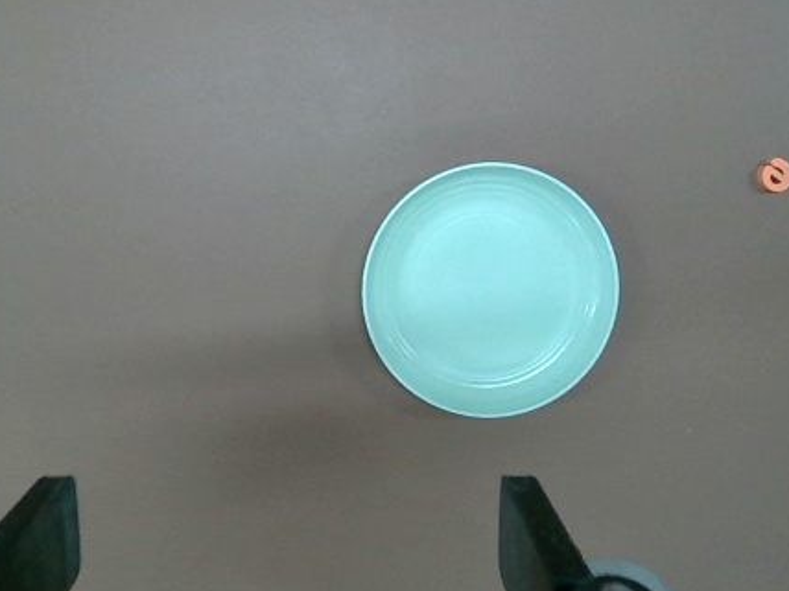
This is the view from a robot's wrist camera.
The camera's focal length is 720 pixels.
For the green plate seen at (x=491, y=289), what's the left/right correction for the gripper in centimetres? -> right by 13.3
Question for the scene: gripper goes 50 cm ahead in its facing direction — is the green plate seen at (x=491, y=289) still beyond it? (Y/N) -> N.
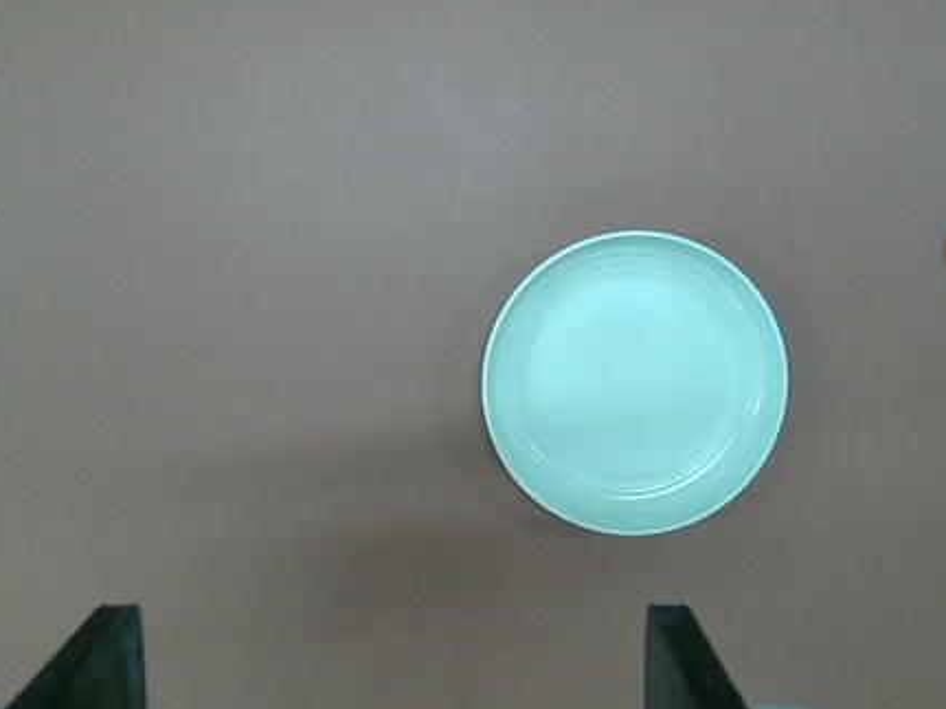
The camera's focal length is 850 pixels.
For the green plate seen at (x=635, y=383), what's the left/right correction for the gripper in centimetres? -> right by 13.3
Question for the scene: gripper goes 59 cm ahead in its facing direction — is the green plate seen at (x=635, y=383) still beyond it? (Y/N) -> N.
